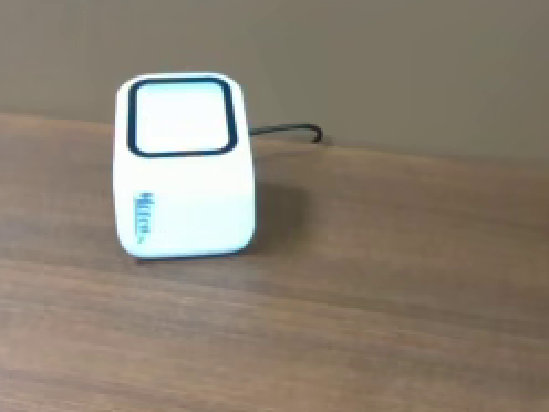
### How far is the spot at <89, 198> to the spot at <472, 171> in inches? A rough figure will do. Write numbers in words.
twelve inches

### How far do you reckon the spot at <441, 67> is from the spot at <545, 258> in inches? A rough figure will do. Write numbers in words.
eight inches

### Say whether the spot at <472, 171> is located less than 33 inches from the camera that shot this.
yes

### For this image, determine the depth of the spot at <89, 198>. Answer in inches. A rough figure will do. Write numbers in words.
twenty-two inches

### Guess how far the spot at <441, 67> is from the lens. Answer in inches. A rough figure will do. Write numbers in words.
twenty-three inches

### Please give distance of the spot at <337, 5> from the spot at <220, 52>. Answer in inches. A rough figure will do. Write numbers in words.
four inches

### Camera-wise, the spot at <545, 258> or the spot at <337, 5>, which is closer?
the spot at <545, 258>

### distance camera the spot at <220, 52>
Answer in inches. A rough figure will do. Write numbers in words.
twenty-five inches

